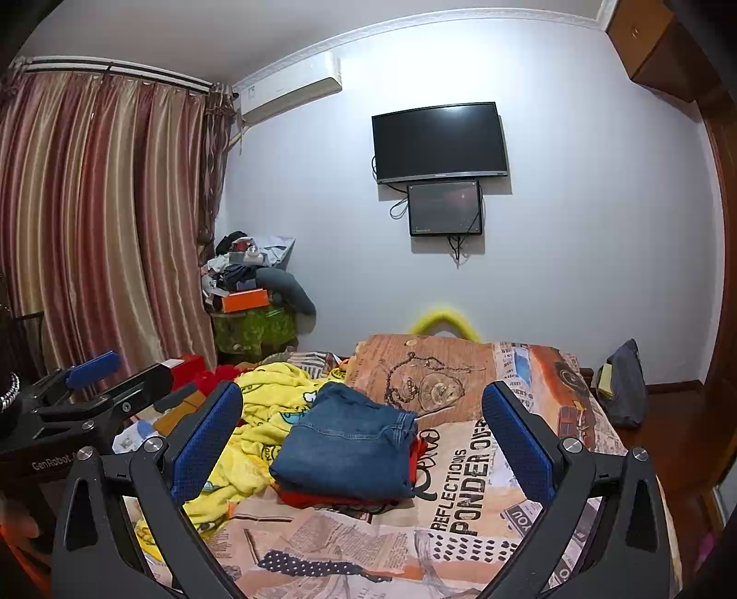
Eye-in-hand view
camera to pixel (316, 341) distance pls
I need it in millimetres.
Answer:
Approximately 1935 millimetres.
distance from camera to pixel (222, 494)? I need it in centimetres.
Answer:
Approximately 40.3 centimetres.
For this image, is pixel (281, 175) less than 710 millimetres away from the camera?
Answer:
No.
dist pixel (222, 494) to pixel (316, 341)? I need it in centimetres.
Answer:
Approximately 153.6 centimetres.
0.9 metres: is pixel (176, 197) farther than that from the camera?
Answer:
Yes.
